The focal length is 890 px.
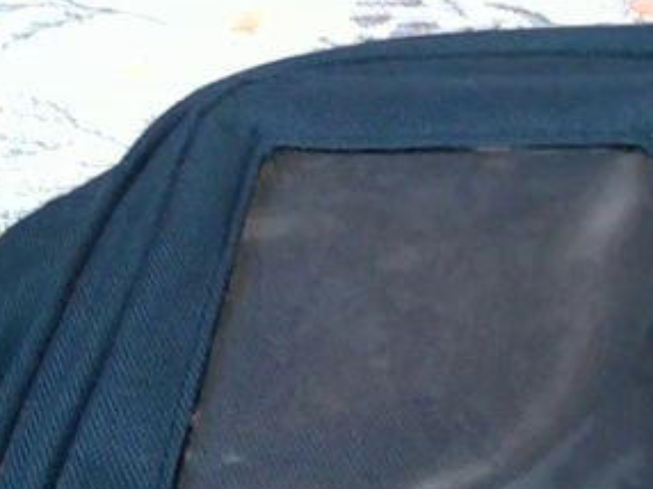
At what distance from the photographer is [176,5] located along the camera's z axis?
0.339m

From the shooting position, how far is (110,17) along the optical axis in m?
0.337

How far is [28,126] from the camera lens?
29.5 cm

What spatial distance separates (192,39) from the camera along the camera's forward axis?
0.321 m

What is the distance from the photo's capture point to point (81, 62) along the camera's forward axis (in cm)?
31.8

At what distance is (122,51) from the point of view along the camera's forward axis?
320 millimetres
